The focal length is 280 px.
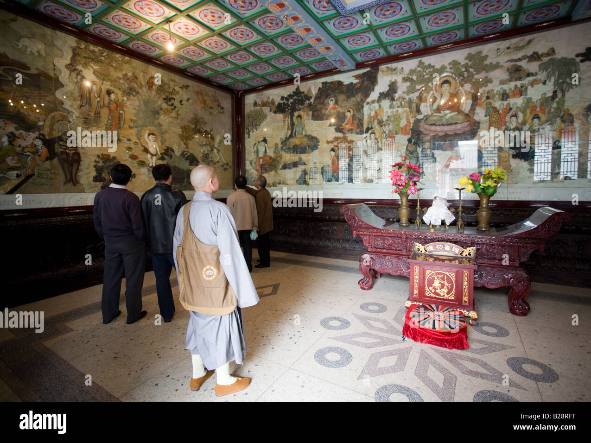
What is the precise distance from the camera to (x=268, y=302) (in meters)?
3.99

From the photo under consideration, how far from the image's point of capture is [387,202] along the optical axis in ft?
21.1

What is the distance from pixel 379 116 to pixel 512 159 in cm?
275

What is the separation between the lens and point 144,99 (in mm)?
6084

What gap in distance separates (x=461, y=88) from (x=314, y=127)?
10.9ft

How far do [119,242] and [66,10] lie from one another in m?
4.18

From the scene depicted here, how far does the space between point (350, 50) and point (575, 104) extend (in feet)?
13.7

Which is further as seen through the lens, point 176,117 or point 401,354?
point 176,117

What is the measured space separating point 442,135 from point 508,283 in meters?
3.45

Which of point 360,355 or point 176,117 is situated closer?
point 360,355

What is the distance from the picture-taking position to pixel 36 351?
112 inches

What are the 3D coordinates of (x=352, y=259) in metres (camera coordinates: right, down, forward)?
(1.31, 0.88, 6.47)

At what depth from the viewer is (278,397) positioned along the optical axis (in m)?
2.14

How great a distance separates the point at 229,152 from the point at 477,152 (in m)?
6.29

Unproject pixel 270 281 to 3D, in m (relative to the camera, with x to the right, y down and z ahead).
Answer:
(-0.44, 1.05, 4.97)

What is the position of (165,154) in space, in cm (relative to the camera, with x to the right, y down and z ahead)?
(-302, -156, 654)

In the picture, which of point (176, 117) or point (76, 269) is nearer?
point (76, 269)

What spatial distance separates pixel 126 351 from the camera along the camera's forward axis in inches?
110

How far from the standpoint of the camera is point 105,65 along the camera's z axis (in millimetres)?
5415

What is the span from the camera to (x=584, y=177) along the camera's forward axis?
4.72 meters
